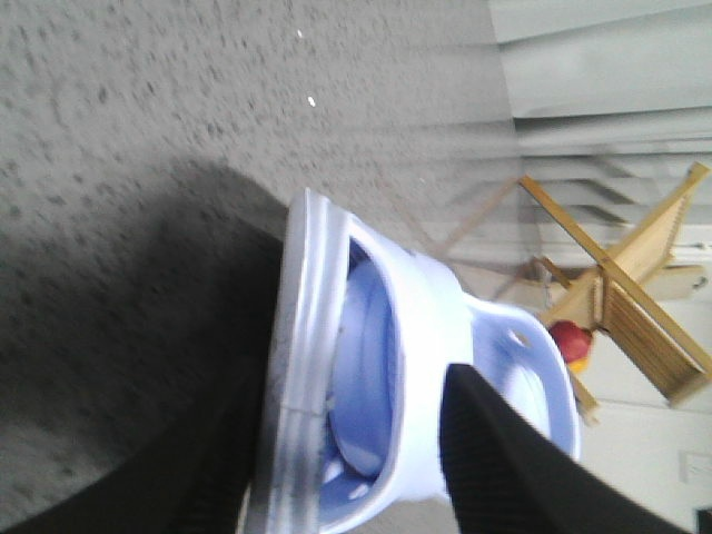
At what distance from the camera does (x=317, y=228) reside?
13.0 cm

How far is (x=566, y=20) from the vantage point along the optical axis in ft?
2.122

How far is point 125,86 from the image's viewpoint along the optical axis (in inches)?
5.78

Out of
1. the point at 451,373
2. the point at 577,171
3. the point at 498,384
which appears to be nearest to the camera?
the point at 451,373

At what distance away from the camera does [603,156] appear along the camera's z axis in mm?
973

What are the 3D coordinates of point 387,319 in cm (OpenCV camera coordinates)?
(0.9, 2.1, 15.2)

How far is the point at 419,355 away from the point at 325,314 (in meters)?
0.031

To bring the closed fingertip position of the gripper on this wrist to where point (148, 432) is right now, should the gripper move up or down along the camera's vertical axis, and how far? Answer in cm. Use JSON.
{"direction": "down", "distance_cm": 2.1}

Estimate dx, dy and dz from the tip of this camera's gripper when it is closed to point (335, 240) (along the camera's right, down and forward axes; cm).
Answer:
(-0.5, -3.4, 1.5)

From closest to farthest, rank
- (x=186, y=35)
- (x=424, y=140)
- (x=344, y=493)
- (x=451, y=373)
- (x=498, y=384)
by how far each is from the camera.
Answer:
(x=451, y=373) < (x=344, y=493) < (x=186, y=35) < (x=498, y=384) < (x=424, y=140)

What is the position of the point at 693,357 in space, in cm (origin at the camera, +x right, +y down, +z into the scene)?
(47.7, 16.0, 78.3)

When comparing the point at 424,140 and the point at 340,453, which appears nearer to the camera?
the point at 340,453

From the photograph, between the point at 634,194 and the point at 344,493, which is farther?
the point at 634,194

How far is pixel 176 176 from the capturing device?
166 mm

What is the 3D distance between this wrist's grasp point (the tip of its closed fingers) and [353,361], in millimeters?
37

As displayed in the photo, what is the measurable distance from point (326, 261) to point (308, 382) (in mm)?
28

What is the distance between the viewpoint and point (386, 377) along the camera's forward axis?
0.151m

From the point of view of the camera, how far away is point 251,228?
0.664 ft

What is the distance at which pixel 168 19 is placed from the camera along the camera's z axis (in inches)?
6.33

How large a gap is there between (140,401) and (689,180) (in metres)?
0.912

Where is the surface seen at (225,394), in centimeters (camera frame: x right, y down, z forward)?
(-2.2, 2.5, 9.3)

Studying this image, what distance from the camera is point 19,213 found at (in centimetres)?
12.1

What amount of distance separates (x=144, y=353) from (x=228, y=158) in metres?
0.071

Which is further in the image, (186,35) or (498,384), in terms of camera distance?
(498,384)

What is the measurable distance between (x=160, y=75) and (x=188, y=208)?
0.130ft

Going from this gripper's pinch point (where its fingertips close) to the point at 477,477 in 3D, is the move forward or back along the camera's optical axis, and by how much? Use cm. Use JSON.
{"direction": "back", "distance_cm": 2.1}

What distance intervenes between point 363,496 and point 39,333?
0.281 feet
